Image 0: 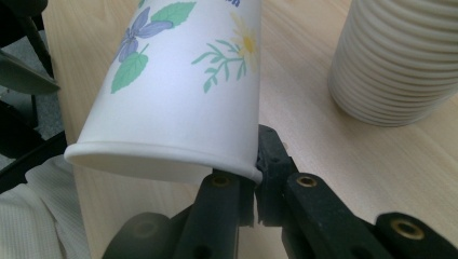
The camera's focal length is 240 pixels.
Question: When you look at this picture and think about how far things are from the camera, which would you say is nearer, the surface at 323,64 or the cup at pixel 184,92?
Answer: cup at pixel 184,92

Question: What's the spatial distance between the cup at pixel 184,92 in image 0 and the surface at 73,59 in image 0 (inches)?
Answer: 9.9

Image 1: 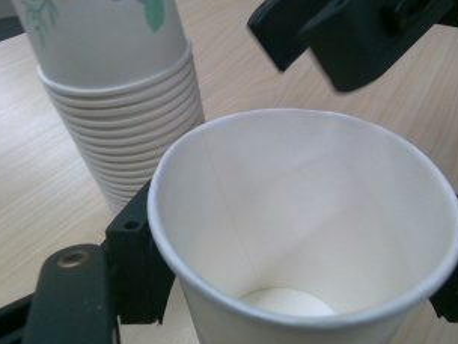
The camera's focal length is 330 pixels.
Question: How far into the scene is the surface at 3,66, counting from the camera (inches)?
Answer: 15.3

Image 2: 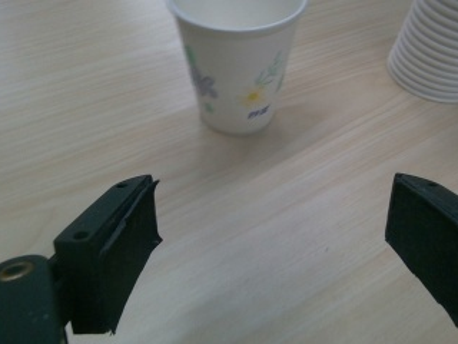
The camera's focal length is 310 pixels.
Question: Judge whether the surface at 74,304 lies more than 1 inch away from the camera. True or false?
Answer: True.

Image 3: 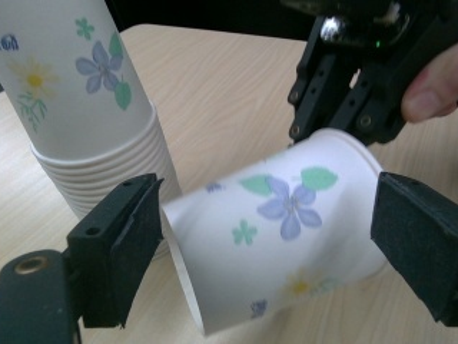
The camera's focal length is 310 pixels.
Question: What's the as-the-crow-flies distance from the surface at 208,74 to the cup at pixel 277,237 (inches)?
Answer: 14.7

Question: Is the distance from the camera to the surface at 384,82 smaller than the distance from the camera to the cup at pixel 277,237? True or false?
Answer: False.

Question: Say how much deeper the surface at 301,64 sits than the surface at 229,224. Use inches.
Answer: 2.6

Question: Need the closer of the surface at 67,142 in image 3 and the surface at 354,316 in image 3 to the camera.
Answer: surface at 67,142 in image 3

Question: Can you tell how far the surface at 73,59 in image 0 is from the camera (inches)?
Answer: 9.9

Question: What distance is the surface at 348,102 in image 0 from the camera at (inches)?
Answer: 6.2

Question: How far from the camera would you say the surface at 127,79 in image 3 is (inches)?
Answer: 6.3

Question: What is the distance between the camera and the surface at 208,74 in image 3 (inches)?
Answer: 17.6

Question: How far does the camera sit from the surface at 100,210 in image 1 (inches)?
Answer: 8.9

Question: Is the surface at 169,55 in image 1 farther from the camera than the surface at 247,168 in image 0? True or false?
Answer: True.

